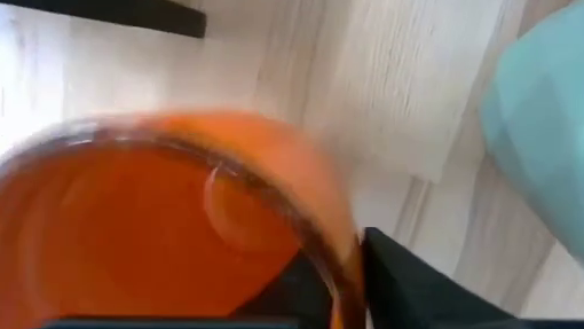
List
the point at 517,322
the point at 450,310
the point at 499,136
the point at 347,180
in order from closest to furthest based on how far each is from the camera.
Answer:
the point at 517,322, the point at 450,310, the point at 499,136, the point at 347,180

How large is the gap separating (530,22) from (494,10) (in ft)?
0.05

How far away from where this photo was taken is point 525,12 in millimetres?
139

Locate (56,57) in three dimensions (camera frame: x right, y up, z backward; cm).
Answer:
(-10.9, 4.9, -18.1)

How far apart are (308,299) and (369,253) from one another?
0.03m

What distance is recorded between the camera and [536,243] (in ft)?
0.51

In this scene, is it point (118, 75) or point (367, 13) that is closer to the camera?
point (367, 13)

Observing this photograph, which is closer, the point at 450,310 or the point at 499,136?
the point at 450,310

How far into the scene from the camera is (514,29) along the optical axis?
0.14 meters

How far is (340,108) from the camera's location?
0.526ft

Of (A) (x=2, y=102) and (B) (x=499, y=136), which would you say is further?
(A) (x=2, y=102)

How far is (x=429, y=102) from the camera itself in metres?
0.15

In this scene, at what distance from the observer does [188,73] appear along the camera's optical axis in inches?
6.71

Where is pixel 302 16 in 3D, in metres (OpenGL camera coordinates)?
(0.005, 0.061, -0.156)

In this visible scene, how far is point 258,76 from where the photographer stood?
16.5 cm

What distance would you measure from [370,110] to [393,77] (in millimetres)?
16

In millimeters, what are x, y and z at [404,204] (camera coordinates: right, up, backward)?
(51, -18, -163)

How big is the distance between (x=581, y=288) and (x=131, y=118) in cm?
22.1

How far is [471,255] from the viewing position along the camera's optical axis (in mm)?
161

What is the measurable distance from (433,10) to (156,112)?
0.13 meters

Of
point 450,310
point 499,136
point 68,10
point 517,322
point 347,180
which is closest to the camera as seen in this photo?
point 517,322

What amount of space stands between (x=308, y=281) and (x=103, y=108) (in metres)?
0.15

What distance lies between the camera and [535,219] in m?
0.15
